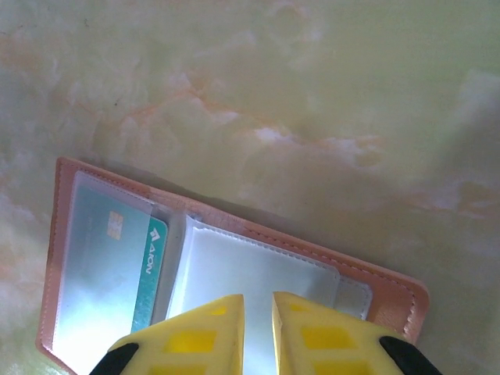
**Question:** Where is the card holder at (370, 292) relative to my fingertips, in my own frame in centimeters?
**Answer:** Right 3.5 cm, then up 0.4 cm, then forward 0.2 cm.

